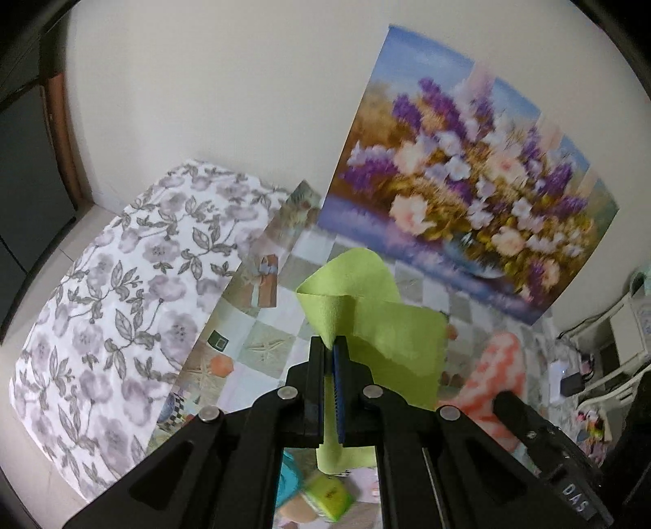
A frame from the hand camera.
Would you say point (x=181, y=354) lies more than 13cm from where the camera is?
Yes.
Next, the distance between point (x=207, y=364) and point (x=344, y=204). Measure in cm.
33.7
What's the distance from my viewpoint to point (x=286, y=162) (cm)?
48.7
does the camera sit more than 60cm from point (x=354, y=76)
No.
depth from camera for point (x=344, y=204)
Measure in cm.
42.7
Point (x=136, y=421) further away than point (x=418, y=290)?
No.
For the log: distance between point (x=418, y=290) and point (x=354, y=76) (cm)?
41.1
Give the depth of point (x=207, y=364) relative to the camera. Measure in cm.
27.6
